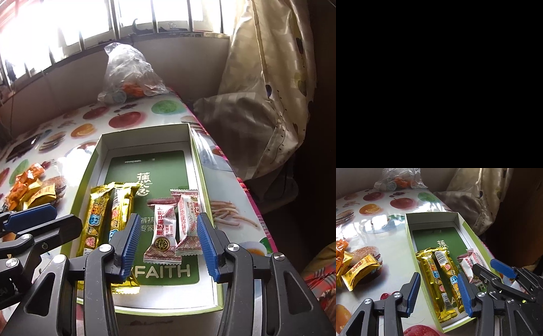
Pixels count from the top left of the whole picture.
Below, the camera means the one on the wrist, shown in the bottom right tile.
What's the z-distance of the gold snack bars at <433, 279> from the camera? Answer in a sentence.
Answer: From the lens, the gold snack bars at <433, 279> are about 15.8cm away.
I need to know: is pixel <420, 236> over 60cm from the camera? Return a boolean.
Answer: false
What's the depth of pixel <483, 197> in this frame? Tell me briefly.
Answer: From the lens, pixel <483, 197> is about 48.1cm away.
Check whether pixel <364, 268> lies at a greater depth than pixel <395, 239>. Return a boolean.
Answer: false
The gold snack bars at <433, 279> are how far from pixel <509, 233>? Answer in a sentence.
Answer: In the real scene, pixel <509, 233> and the gold snack bars at <433, 279> are separated by 84.7cm, point to point.
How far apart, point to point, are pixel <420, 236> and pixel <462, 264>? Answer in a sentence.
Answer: The segment joining pixel <420, 236> and pixel <462, 264> has a length of 11.2cm.
